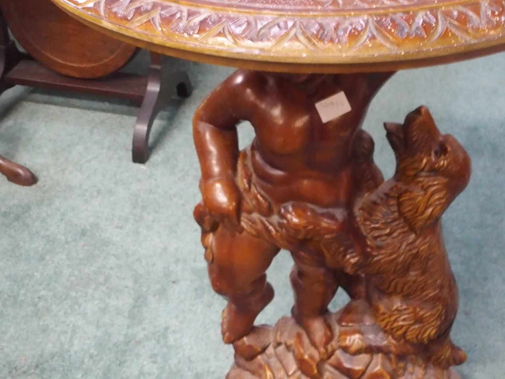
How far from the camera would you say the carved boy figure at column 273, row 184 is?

Close to 129.4 cm.

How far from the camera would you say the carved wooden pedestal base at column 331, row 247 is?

Close to 130.5 cm.

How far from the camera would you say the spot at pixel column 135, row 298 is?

Close to 167.9 cm.

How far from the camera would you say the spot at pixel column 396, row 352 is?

Close to 142.7 cm.

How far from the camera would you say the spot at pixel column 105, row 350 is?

Close to 159.1 cm.

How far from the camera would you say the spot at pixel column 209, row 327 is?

Close to 162.9 cm.

